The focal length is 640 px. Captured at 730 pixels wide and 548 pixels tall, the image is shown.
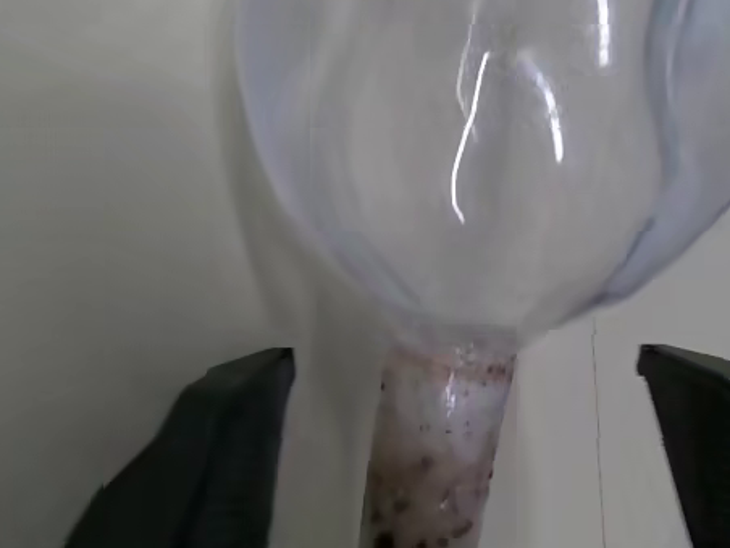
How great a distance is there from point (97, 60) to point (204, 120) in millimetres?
16

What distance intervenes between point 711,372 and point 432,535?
0.043 metres

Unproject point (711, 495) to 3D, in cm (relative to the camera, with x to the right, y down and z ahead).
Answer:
(4.4, 2.8, 7.7)

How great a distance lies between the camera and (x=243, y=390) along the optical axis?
7.8 cm

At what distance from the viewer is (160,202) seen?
9.4 cm

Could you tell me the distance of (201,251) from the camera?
0.322 feet

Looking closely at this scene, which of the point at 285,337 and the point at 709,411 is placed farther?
the point at 285,337

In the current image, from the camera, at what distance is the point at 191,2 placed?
9.5 cm

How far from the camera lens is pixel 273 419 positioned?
3.45 inches

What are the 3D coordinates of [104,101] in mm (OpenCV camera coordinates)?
(-34, -23, 88)

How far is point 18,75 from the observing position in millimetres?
82

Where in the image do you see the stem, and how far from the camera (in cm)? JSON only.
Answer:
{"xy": [430, 521], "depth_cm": 8.8}

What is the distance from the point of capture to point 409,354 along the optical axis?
8.9 centimetres

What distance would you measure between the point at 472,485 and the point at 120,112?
0.232 ft

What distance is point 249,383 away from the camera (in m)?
0.080
